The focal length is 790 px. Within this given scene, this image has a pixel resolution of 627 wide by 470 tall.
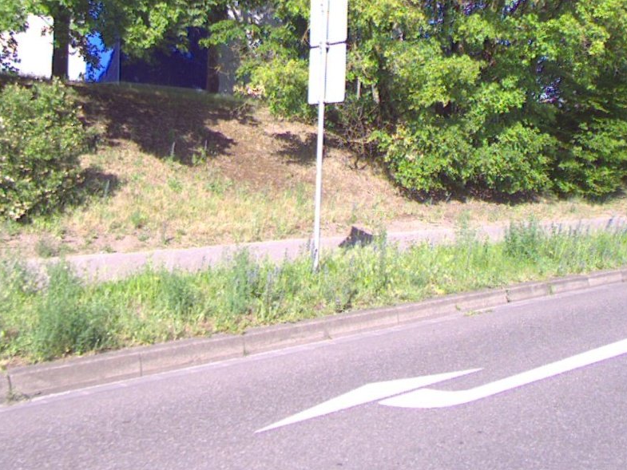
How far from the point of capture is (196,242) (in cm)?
1128

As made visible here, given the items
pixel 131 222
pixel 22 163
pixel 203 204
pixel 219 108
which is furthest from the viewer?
pixel 219 108

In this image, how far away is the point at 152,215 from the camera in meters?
11.7

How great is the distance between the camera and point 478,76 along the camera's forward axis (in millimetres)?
16828

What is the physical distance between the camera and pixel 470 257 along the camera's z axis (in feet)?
33.1

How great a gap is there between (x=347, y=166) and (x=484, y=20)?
4147 millimetres

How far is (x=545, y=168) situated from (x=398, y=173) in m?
5.18

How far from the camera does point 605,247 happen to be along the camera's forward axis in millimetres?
12324

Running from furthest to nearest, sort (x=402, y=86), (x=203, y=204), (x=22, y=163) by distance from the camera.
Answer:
(x=402, y=86)
(x=203, y=204)
(x=22, y=163)

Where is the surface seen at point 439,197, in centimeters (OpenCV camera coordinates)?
(275, -83, 1811)

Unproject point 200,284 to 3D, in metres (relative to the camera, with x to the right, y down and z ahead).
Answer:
(-1.09, 0.46, 7.56)

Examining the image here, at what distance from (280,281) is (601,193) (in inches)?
733

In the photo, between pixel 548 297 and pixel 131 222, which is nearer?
pixel 548 297

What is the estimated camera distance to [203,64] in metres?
38.9

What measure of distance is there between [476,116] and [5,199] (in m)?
10.8

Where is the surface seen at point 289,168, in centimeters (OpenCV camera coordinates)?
(-51, -131, 1633)

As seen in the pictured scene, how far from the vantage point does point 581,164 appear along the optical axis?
22.8 m

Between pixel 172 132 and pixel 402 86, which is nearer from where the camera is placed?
pixel 172 132

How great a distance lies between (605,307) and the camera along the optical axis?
29.7 feet

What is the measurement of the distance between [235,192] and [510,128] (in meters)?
7.50

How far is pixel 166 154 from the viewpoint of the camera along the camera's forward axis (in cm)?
1483

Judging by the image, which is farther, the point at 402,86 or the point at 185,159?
the point at 402,86

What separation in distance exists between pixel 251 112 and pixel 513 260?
982cm
